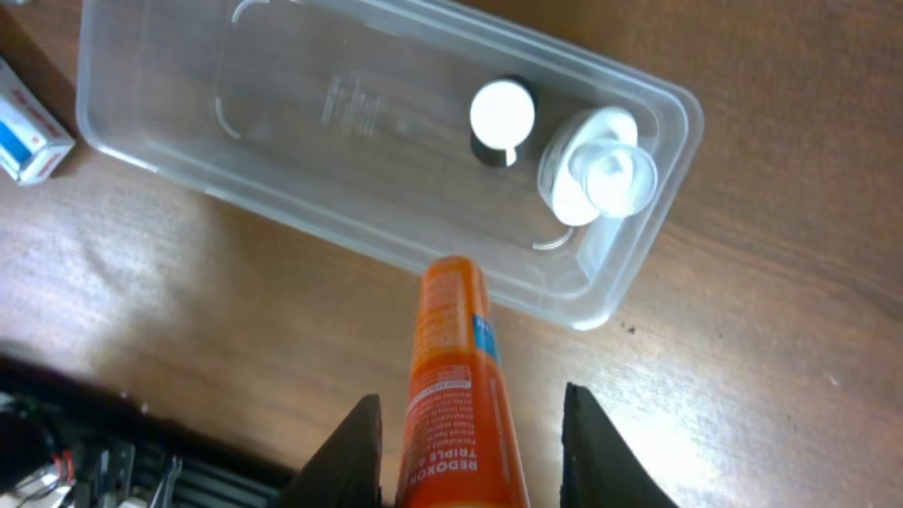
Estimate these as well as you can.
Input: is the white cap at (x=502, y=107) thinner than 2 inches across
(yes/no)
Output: yes
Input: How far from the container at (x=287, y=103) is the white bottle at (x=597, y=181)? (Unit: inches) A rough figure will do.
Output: ~10 inches
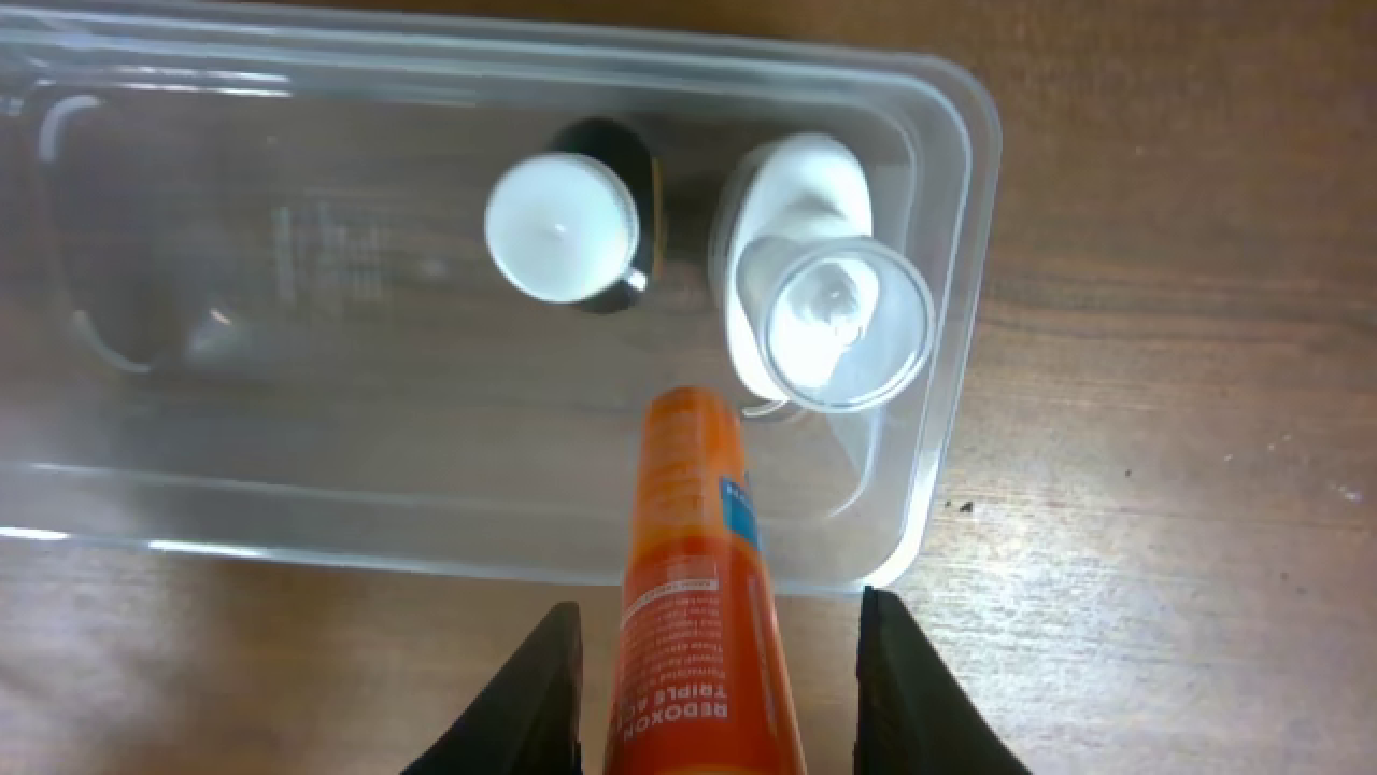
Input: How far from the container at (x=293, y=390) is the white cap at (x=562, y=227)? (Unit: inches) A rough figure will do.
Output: ~8 inches
